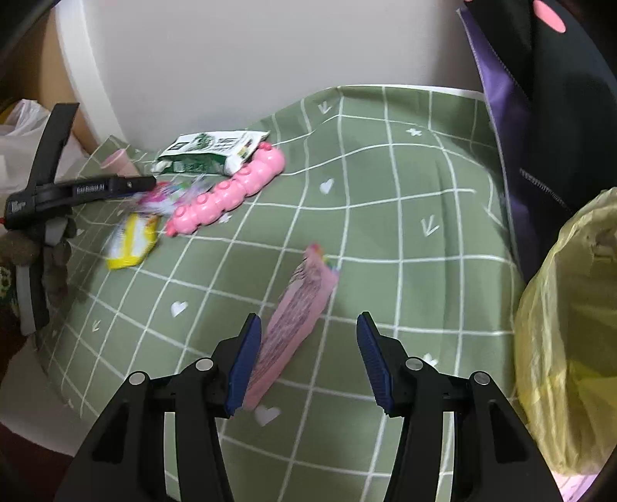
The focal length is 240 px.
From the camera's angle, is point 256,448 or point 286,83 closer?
point 256,448

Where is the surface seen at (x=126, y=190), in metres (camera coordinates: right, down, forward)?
(-0.172, -0.066, 0.169)

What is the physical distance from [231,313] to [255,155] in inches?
6.55

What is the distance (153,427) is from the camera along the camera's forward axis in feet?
0.16

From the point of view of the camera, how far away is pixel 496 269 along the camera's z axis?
124mm

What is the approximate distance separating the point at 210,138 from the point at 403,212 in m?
0.26

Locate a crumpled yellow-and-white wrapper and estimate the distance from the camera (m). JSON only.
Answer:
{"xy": [133, 241], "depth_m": 0.212}

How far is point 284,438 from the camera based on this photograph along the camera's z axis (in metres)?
0.11

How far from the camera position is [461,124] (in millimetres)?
174

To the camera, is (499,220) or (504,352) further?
(499,220)

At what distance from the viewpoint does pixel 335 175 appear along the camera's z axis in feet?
0.70

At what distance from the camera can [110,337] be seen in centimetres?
15.6

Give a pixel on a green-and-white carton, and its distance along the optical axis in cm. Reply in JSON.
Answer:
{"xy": [210, 152], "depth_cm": 24.8}

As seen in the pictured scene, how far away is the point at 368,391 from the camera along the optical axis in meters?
0.13

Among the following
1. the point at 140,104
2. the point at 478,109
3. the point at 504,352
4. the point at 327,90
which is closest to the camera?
the point at 504,352

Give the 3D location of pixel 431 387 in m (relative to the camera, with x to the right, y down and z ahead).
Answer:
(0.040, 0.041, 0.062)

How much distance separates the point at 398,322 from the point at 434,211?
84 millimetres

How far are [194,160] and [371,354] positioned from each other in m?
0.30

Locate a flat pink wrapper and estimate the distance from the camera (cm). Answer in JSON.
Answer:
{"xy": [297, 312], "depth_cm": 15.7}

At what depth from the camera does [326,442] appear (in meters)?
0.11
